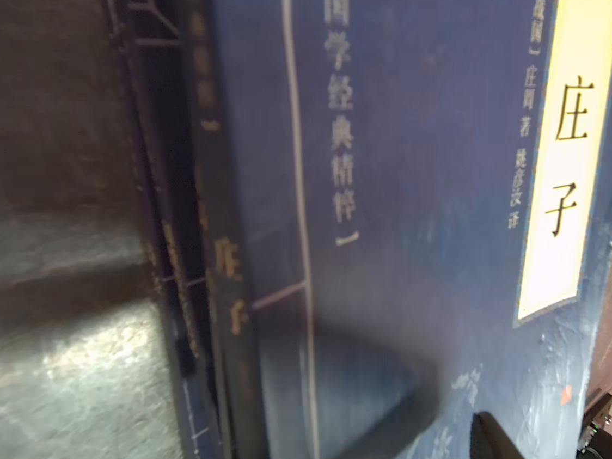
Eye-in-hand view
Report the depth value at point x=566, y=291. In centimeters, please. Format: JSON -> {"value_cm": 11.4}
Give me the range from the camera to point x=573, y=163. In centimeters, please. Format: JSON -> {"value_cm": 10.2}
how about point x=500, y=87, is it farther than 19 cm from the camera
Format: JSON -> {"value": false}
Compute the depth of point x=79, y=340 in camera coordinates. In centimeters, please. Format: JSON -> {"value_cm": 11.6}
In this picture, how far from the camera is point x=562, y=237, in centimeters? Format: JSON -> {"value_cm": 10.8}
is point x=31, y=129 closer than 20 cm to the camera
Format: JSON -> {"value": true}
